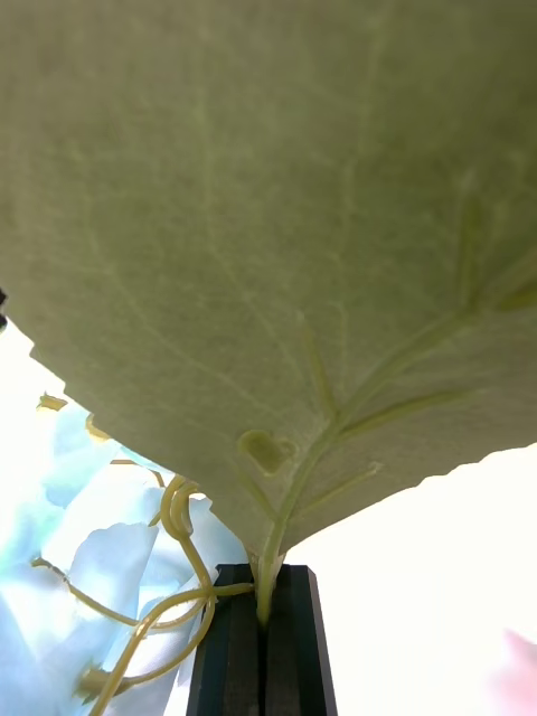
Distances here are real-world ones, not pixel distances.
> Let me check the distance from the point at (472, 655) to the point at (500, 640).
1.8cm.
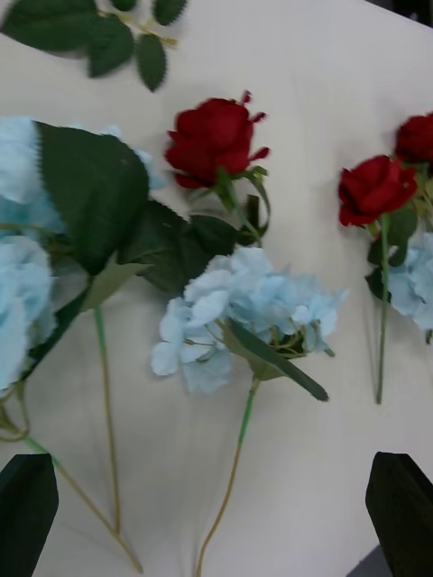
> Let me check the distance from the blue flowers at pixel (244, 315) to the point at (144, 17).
27.6cm.
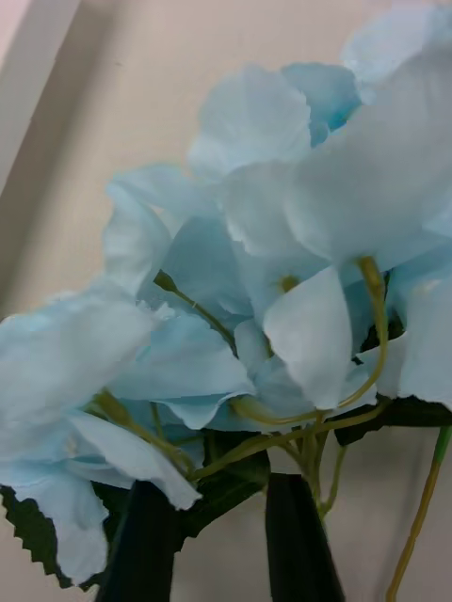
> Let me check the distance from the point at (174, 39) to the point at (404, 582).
25.7cm.
